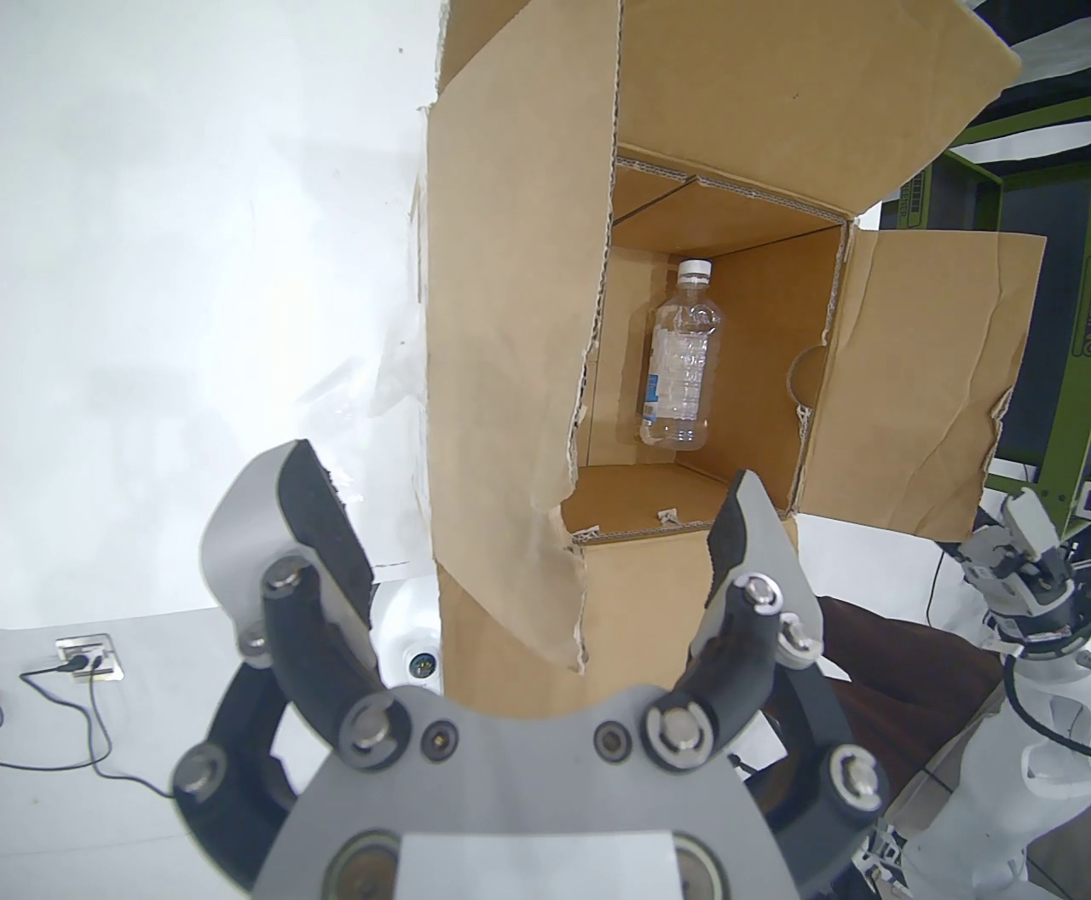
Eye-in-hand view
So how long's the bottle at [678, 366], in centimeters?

Around 18.8 centimeters

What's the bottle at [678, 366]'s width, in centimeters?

Around 7.1 centimeters

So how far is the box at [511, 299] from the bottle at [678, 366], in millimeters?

Around 292 millimeters

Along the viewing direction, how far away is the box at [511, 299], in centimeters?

Around 14.5 centimeters

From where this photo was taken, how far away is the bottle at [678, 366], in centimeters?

Around 39.2 centimeters

